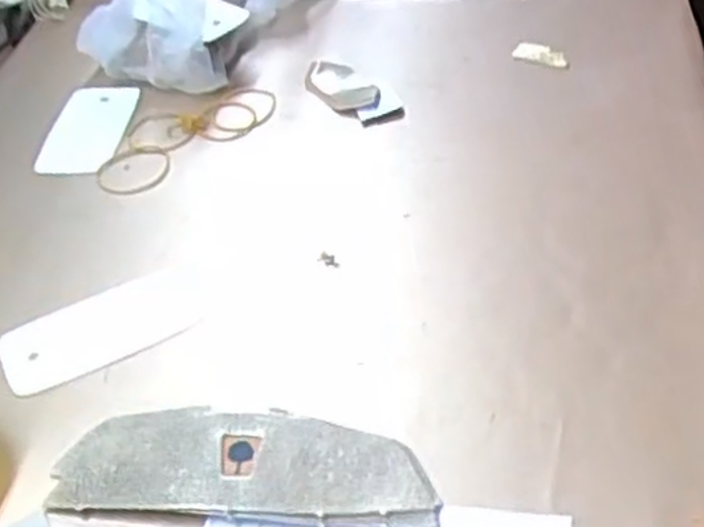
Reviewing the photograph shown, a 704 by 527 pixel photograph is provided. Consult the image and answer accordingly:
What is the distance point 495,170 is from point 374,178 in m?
0.07

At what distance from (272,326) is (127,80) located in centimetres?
27.8

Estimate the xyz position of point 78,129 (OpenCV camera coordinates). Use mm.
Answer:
(-189, -93, 628)

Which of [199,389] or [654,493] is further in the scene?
[199,389]

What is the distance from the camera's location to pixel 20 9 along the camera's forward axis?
75.0 centimetres

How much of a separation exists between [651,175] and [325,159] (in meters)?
0.20

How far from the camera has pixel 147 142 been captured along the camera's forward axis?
2.000ft

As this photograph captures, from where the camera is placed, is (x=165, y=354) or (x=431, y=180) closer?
(x=165, y=354)

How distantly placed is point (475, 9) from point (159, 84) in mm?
251

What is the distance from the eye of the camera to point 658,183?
0.54 meters

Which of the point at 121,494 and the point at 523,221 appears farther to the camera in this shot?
the point at 523,221

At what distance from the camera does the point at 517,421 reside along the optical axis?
421mm

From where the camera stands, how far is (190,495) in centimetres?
38.7

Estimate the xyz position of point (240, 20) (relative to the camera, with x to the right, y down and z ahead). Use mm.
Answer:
(-81, -176, 661)

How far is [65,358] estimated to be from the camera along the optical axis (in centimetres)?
47.0

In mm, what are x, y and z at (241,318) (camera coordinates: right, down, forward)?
(-58, 29, 478)

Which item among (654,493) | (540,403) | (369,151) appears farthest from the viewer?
(369,151)

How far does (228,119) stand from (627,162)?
26.1cm

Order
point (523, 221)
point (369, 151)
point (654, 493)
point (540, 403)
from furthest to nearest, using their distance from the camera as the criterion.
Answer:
point (369, 151)
point (523, 221)
point (540, 403)
point (654, 493)

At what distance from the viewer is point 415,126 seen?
1.995 ft

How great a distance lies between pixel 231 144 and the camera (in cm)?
60.6

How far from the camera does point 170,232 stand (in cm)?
53.6

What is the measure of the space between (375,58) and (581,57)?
14.6 cm
